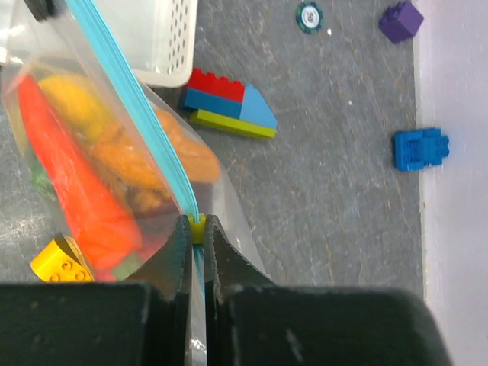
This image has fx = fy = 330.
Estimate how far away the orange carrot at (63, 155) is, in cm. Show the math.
Real size ~ 13.3 cm
Edge pixels: (22, 80), (121, 260)
Size in the image = sqrt((121 - 22)**2 + (260 - 80)**2) = 205 px
Depth = focal length * real size / size in the image = 330 * 13.3 / 205 = 21.4 cm
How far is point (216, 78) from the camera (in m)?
0.354
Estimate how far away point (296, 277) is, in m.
0.447
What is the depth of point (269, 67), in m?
0.408
